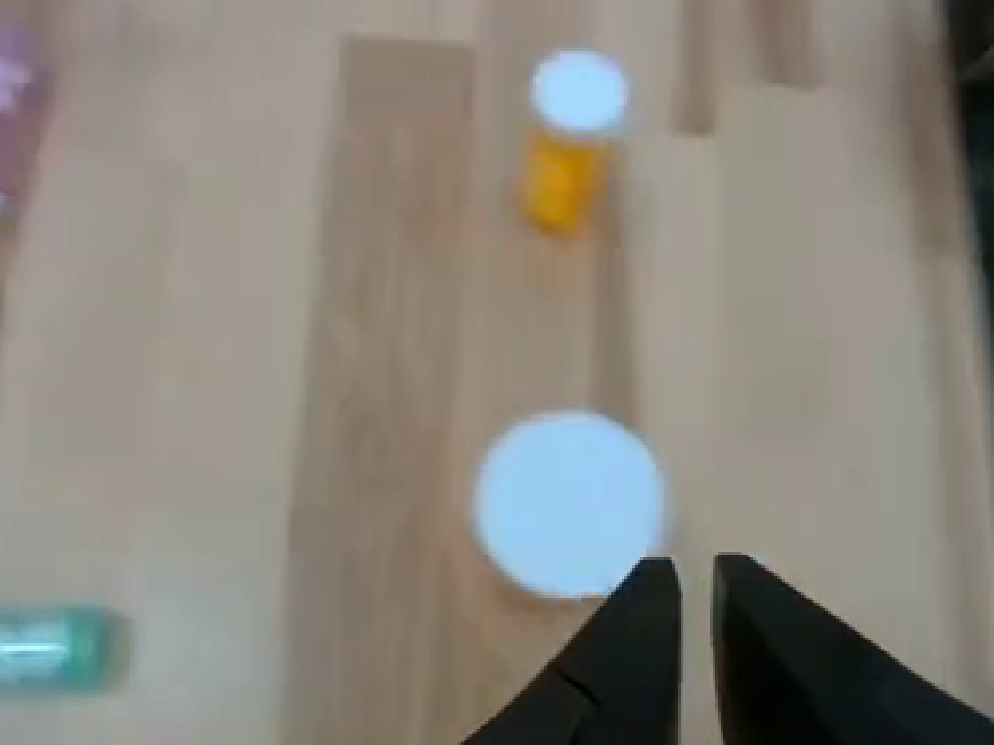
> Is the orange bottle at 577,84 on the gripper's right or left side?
left
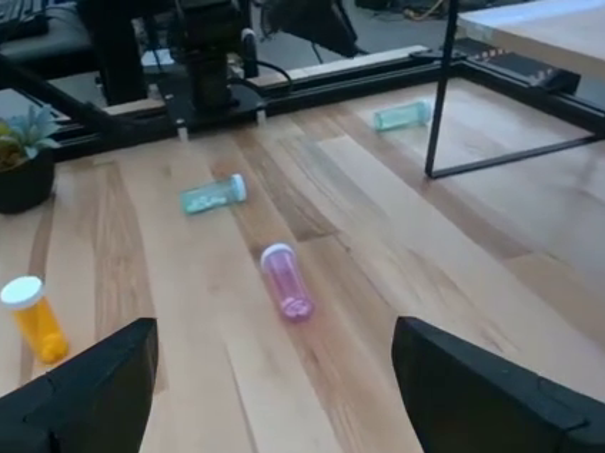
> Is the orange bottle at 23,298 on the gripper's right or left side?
left
